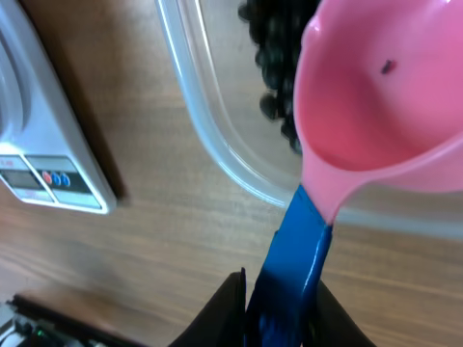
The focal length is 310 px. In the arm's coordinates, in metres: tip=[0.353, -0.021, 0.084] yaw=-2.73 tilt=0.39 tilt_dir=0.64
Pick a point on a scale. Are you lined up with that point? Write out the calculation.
Scale: pixel (25, 134)
Spot straight below the gripper: (341, 154)
Gap right in the image ≈ -0.253 m
Gap up in the image ≈ -0.019 m (measured parallel to the ground, though from here the point appears above the landing spot)
Image right, in the arm's axes = (cos(yaw), sin(yaw)) = (cos(-2.73), sin(-2.73)) = (-0.916, -0.400)
Image up, in the arm's axes = (-sin(yaw), cos(yaw)) = (0.400, -0.916)
Move = gap right × image right + gap up × image up = -0.253 × (-0.916, -0.400) + (-0.019) × (0.400, -0.916) = (0.224, 0.119) m
Target = tip + move = (0.353, -0.021) + (0.224, 0.119) = (0.577, 0.098) m
Length of the move = √(0.224² + 0.119²) = 0.254 m
Lined up (within 0.02 m)? 0.254 ≥ 0.02, so no
